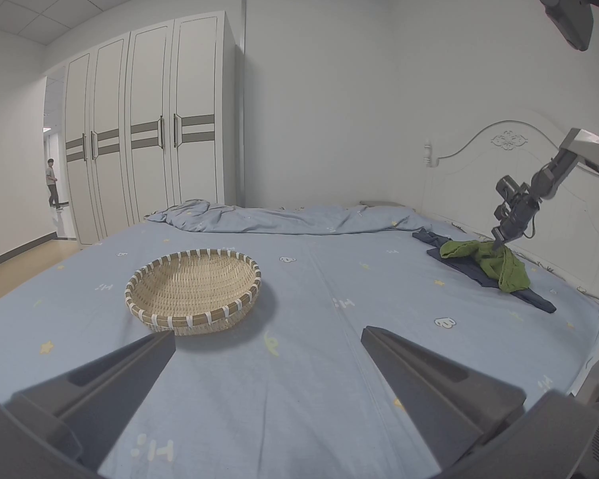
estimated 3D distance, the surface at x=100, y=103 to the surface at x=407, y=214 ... 2.32 metres
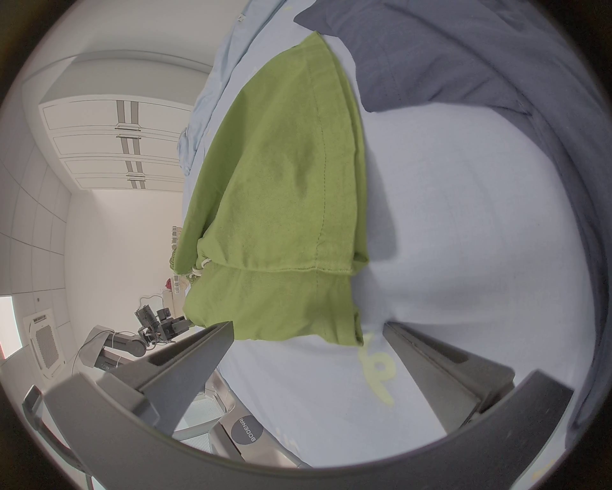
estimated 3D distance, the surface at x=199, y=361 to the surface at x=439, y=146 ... 0.15 metres
